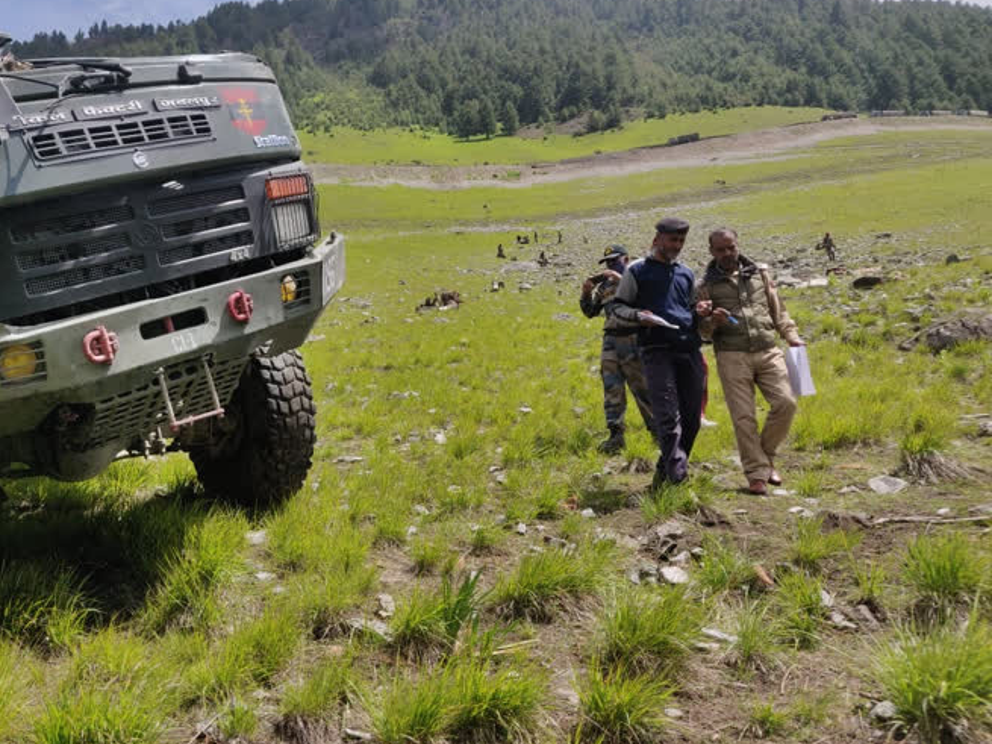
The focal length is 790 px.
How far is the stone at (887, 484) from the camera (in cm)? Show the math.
Edge pixels: (867, 484), (908, 484)
True size ≈ 29.3 cm
Apparent size = 908 - 867 = 41 px
Depth = focal length · true size / apparent size = 790 · 29.3 / 41 = 564.6 cm
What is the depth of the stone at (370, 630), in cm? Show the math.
Edge pixels: (343, 620), (391, 635)
True size ≈ 24.9 cm
Apparent size = √((391 - 343)² + (635 - 620)²) = 50 px
Depth = focal length · true size / apparent size = 790 · 24.9 / 50 = 393.4 cm
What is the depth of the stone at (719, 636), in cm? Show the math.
Edge pixels: (702, 628), (735, 642)
True size ≈ 17.1 cm
Apparent size = √((735 - 702)² + (642 - 628)²) = 36 px
Depth = focal length · true size / apparent size = 790 · 17.1 / 36 = 375.3 cm
